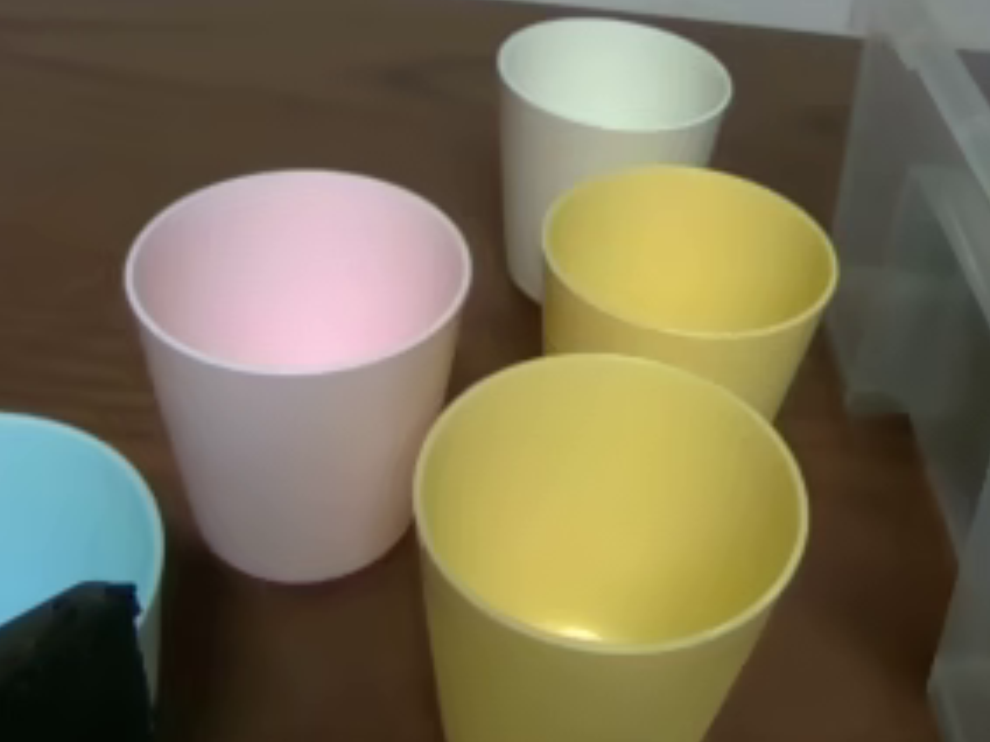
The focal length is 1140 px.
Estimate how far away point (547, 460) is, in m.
0.252
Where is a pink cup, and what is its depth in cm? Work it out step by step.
Position in the image: (302, 264)
Opposite edges: (270, 173), (377, 557)
Span in the image = sqrt((377 - 270)^2 + (557 - 173)^2) = 399 px
Actual span: about 9.9 cm
Depth = focal length * actual span / span in the image = 1140 * 9.9 / 399 = 28.3 cm
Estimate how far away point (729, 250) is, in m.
0.319
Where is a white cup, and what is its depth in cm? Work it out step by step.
Position in the image: (613, 89)
Opposite edges: (505, 161), (708, 152)
Span in the image = sqrt((708 - 505)^2 + (161 - 152)^2) = 203 px
Actual span: about 6.4 cm
Depth = focal length * actual span / span in the image = 1140 * 6.4 / 203 = 35.9 cm
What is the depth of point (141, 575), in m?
0.196
